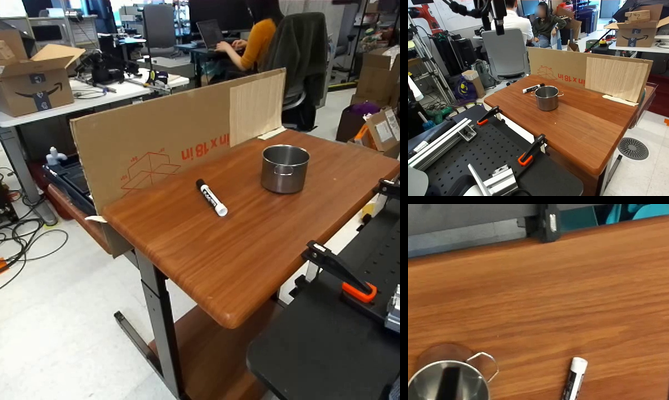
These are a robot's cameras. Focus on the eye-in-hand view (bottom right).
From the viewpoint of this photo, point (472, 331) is 47.1 cm away.
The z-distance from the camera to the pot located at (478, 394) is 46.0 cm.
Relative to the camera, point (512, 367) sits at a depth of 49.2 cm.
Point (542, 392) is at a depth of 50.8 cm.
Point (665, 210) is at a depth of 96.9 cm.
